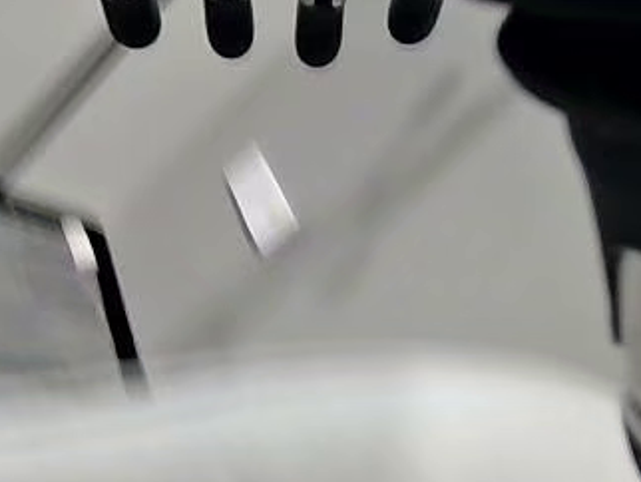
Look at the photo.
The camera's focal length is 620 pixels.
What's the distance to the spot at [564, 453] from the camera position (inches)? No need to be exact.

Approximately 15 inches.

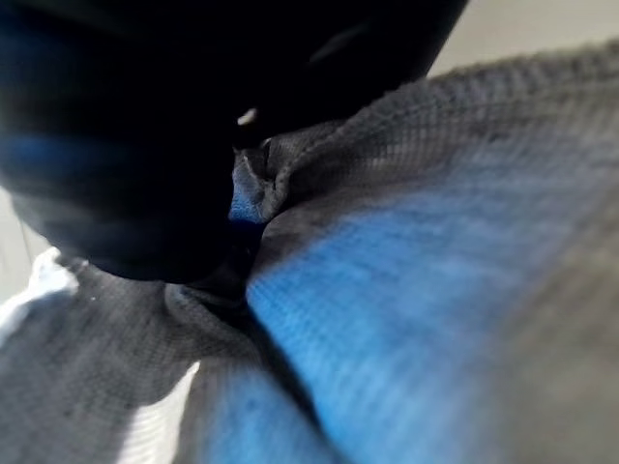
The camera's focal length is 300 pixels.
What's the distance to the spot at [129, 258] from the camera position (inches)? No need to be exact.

Approximately 3 inches.

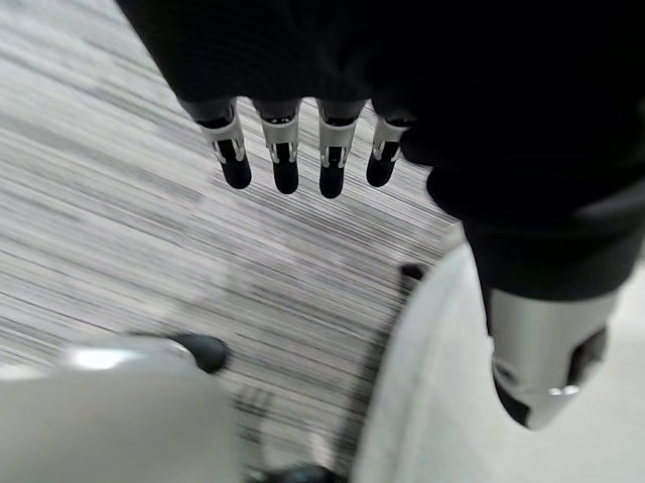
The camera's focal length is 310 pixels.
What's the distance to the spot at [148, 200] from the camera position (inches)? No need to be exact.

Approximately 22 inches.

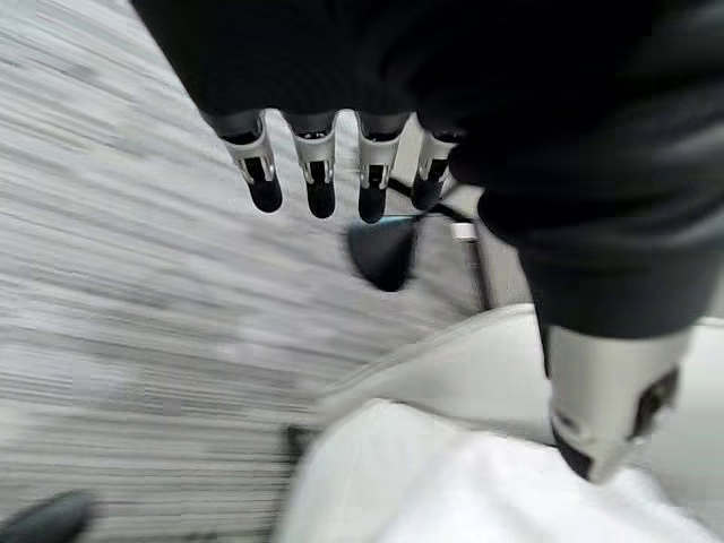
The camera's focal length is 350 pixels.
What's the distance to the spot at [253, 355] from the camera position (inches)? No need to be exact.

Approximately 25 inches.

